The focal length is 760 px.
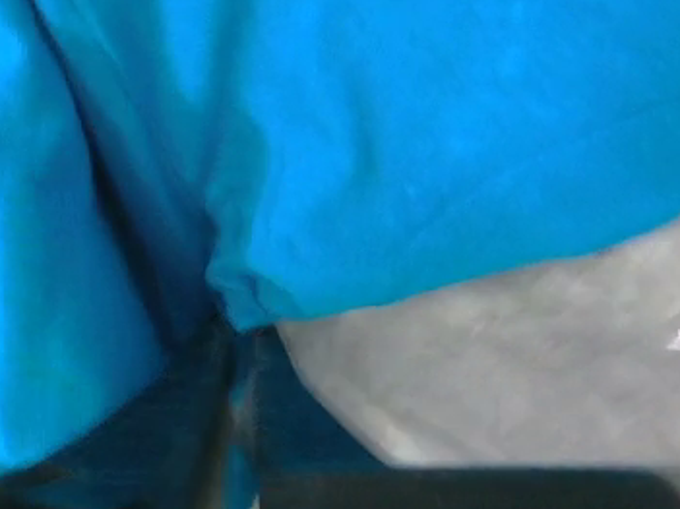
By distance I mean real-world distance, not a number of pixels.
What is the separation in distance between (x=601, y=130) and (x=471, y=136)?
0.064 ft

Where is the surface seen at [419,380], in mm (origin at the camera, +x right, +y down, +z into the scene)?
(16, 25, 156)

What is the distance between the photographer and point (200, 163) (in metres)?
0.147

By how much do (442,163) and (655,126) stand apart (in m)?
0.032

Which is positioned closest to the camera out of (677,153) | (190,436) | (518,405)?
(190,436)

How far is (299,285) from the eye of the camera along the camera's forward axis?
0.146 metres

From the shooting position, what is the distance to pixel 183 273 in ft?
0.527

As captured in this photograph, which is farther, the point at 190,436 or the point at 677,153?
the point at 677,153

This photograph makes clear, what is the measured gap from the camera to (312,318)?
15.6 cm

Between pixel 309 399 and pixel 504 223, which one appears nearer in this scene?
pixel 309 399

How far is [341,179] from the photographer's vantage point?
137 millimetres

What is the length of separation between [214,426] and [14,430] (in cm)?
10.2

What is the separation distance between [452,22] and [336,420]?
6.5cm

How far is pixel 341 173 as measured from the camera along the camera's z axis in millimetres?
136

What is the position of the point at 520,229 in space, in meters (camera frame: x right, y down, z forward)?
(0.029, -0.004, 0.129)

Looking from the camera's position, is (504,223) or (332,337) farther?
(332,337)

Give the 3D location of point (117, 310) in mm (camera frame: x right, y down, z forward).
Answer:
(-50, 13, 168)

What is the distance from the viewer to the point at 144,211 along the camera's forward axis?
0.510 feet

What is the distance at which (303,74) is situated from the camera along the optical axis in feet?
0.437

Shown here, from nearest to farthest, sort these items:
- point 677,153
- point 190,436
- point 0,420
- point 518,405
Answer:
point 190,436 < point 677,153 < point 518,405 < point 0,420

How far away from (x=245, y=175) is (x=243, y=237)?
1.3 centimetres

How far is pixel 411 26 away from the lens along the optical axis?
12.4cm

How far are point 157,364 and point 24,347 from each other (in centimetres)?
3.1
